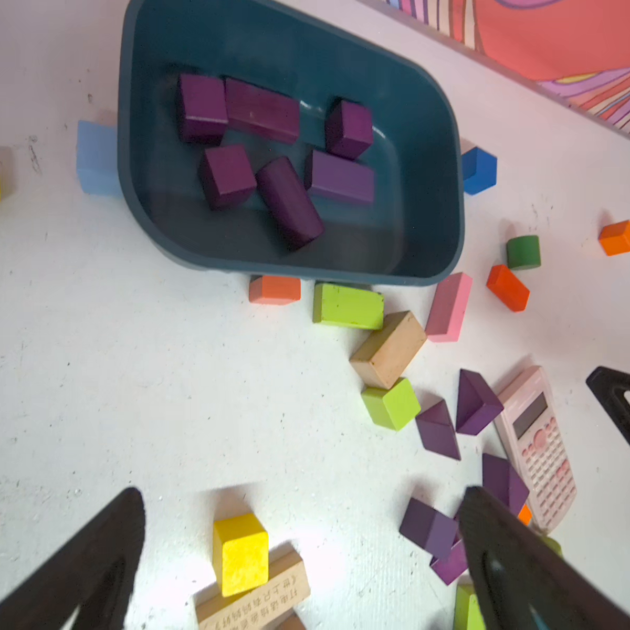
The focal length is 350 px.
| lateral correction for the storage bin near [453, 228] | 0.12 m to the right. |
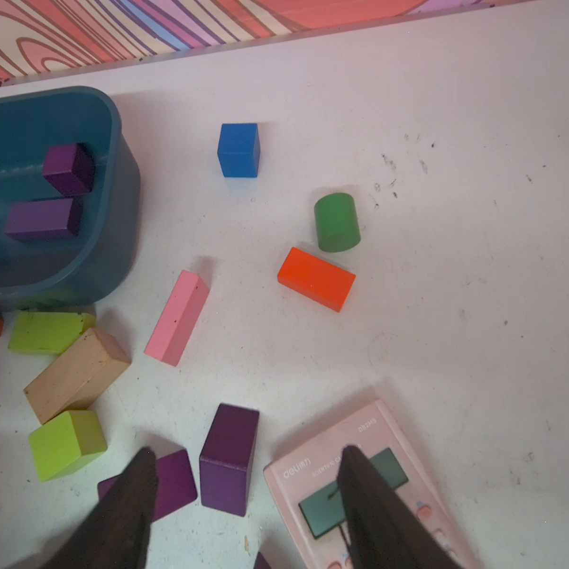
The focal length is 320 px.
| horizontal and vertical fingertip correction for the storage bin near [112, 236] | 0.10 m to the left and 0.01 m up. |
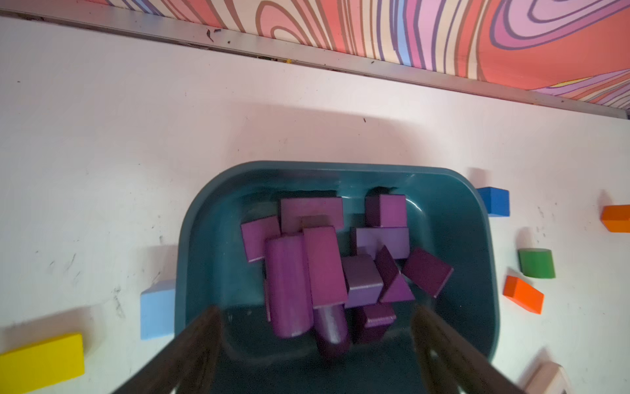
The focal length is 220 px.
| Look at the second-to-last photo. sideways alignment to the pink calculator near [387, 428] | 0.08 m to the right. |
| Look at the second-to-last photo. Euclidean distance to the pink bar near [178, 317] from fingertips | 0.14 m. |
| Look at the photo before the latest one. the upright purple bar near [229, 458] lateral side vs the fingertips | Left. |
